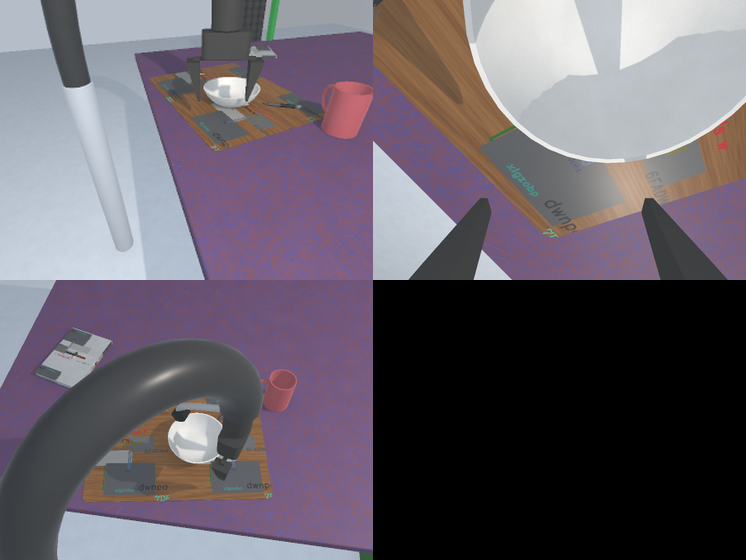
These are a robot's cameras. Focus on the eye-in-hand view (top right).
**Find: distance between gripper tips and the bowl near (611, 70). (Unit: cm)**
About 9.2cm

